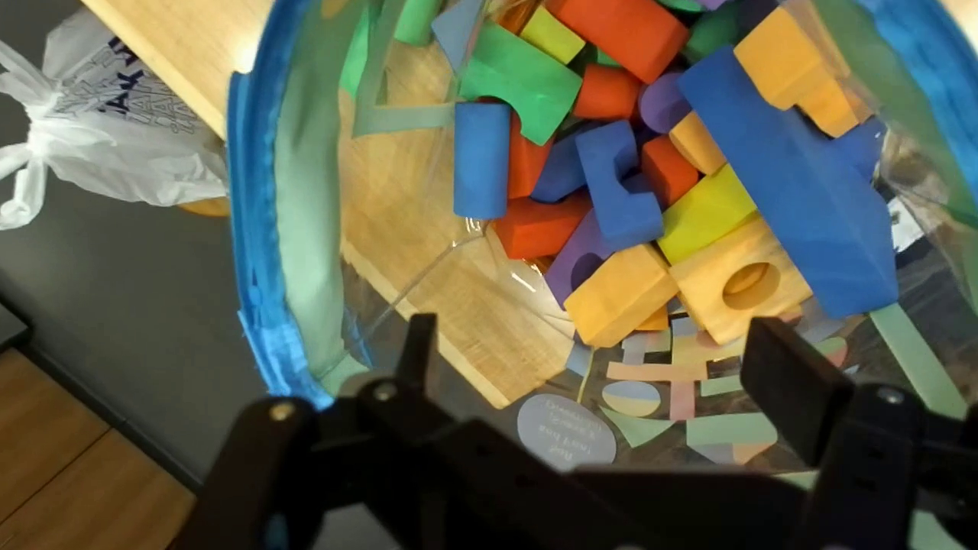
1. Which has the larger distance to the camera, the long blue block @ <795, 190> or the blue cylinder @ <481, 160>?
blue cylinder
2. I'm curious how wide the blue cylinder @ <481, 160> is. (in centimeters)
3.7
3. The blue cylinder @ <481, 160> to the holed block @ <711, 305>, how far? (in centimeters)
18.2
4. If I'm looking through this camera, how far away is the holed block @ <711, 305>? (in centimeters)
37.4
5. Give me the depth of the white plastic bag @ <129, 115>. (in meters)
0.714
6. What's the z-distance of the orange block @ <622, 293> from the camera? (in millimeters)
389
